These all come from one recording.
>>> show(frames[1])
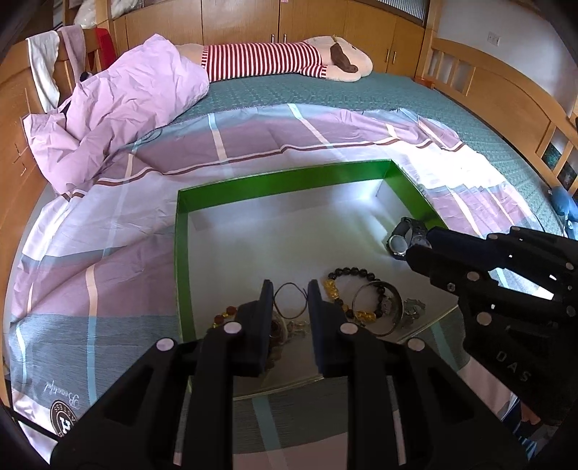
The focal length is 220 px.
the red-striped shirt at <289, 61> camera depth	755 mm
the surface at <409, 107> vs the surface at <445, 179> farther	the surface at <409, 107>
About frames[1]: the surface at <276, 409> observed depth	155 mm
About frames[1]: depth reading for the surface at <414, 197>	245 mm
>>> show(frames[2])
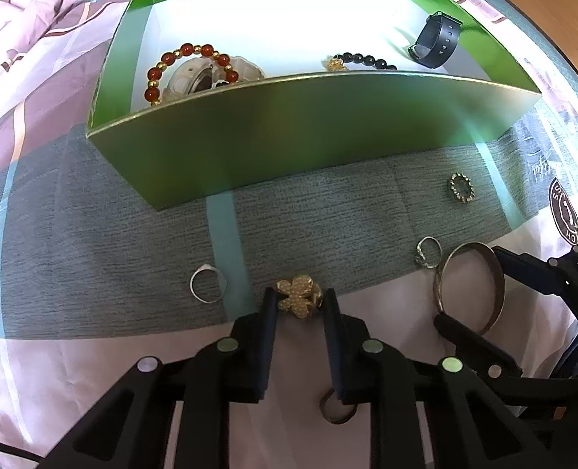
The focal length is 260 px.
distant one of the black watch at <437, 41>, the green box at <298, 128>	the black watch
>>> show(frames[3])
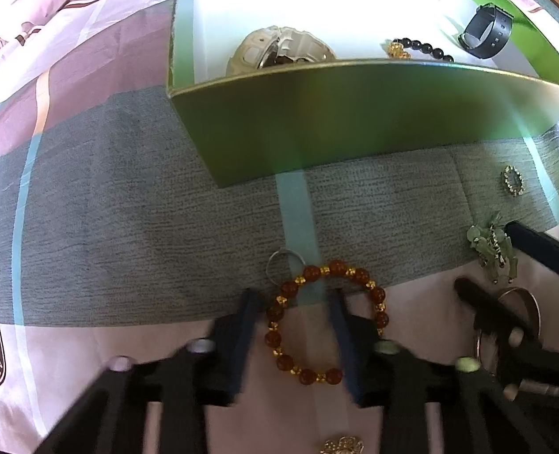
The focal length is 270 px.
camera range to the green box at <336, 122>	102 mm
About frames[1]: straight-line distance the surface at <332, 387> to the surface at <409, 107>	902 mm
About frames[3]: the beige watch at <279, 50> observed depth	131 mm
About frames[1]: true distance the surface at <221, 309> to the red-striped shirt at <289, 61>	972 mm
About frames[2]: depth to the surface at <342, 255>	136 mm
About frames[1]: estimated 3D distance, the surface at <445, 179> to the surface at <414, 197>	219 mm
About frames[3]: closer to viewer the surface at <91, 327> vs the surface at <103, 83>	the surface at <91, 327>
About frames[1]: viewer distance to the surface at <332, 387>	170 mm
